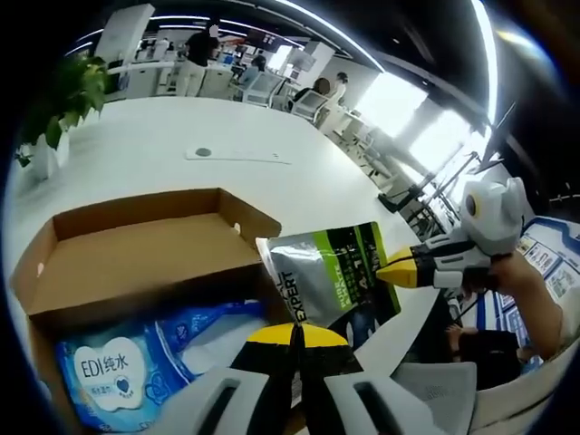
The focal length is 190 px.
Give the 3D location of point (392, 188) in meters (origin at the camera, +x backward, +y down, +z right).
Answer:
(-2.130, -0.607, 1.172)

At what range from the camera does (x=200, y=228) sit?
223 mm

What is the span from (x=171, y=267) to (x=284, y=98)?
10.544 ft

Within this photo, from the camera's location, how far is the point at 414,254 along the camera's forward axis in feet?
0.608

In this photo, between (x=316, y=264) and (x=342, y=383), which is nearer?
(x=342, y=383)

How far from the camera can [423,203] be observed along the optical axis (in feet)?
2.338

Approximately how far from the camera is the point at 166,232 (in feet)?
0.648

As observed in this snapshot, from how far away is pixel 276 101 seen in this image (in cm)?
240.3

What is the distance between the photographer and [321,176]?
1.872 feet

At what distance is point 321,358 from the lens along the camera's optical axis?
0.222 feet

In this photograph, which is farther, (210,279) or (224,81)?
(224,81)

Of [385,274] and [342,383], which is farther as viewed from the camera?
[385,274]

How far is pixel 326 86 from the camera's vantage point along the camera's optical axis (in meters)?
2.162

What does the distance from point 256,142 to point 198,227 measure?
0.414 m

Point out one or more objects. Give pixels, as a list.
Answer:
- brown shoe box [136, 249]
- potted plant [63, 104]

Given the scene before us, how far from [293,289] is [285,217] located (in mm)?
257

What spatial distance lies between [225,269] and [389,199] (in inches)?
27.51

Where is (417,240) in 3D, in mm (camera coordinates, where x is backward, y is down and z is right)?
(-653, 16, 468)
